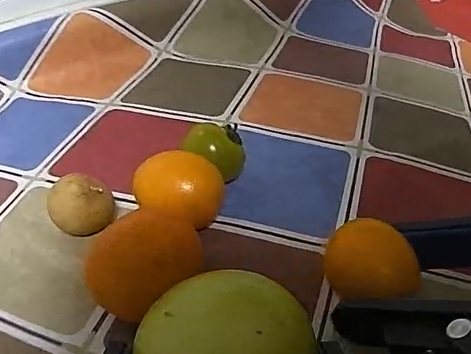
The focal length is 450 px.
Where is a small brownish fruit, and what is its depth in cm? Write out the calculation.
Position in the image: (79, 204)
Opposite edges: (58, 227), (103, 183)
Span in the image = sqrt((103 - 58)^2 + (227 - 183)^2) = 63 px
Physical span ≈ 2.6 cm
Depth = focal length * physical span / span in the image = 450 * 2.6 / 63 = 18.6 cm
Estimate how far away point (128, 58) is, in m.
0.300
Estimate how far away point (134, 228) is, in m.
0.144
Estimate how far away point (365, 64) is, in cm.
31.5
